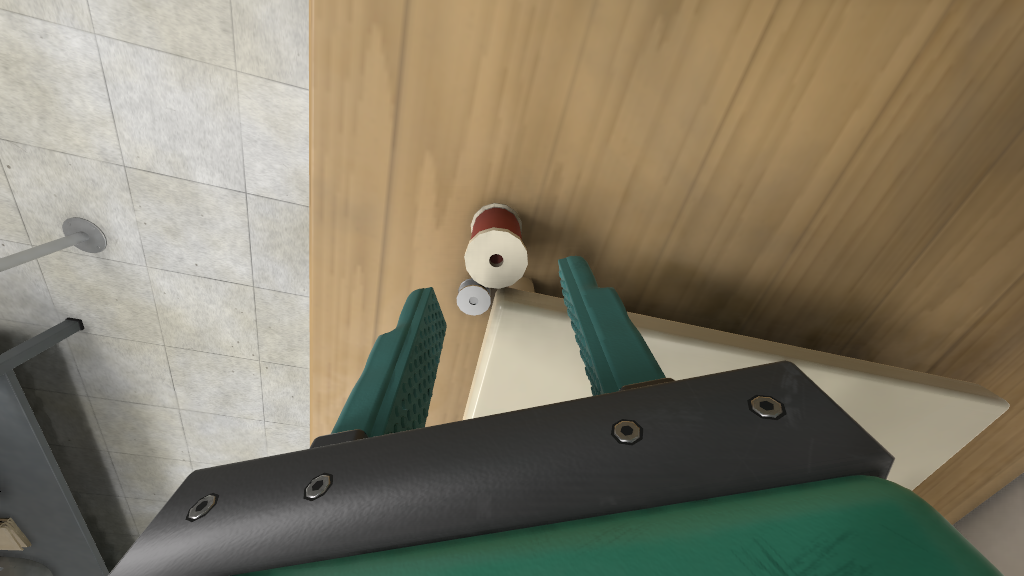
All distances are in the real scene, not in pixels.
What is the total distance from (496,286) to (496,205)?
2.06 inches

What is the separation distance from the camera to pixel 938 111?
0.195m

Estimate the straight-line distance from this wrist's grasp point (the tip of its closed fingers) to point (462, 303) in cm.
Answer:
7.9

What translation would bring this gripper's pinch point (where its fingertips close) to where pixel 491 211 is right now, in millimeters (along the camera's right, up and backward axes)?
(-6, 44, -47)

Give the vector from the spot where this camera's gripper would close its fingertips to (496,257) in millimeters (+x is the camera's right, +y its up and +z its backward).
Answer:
(-3, 17, -25)

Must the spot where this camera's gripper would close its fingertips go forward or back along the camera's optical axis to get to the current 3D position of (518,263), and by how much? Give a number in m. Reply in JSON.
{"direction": "forward", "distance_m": 0.023}

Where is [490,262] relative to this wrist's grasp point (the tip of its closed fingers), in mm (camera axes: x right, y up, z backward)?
(-5, 14, -24)

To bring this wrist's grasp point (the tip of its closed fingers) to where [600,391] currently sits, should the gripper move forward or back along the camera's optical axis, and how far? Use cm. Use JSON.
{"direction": "back", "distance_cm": 6.5}

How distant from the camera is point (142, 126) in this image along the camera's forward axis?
37.52 inches

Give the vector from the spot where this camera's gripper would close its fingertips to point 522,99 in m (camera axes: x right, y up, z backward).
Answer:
(0.010, 0.097, -0.033)

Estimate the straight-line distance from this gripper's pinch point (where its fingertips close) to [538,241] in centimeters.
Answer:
7.8

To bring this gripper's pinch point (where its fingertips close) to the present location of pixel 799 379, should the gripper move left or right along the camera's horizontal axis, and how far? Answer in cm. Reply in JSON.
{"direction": "right", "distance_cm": 5.0}

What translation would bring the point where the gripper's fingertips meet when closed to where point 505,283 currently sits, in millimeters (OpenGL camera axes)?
(2, 4, -27)

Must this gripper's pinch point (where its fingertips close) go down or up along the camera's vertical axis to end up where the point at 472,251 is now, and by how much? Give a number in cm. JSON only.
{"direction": "up", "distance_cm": 1.9}

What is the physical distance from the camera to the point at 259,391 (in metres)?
1.379

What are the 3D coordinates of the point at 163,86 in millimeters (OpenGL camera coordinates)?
(-859, 496, -913)

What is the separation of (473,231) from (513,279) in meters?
0.035

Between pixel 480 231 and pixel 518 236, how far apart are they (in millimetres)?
18

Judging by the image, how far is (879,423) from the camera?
0.219m

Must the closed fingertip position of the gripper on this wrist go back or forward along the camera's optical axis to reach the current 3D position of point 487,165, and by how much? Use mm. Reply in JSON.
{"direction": "forward", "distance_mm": 48}
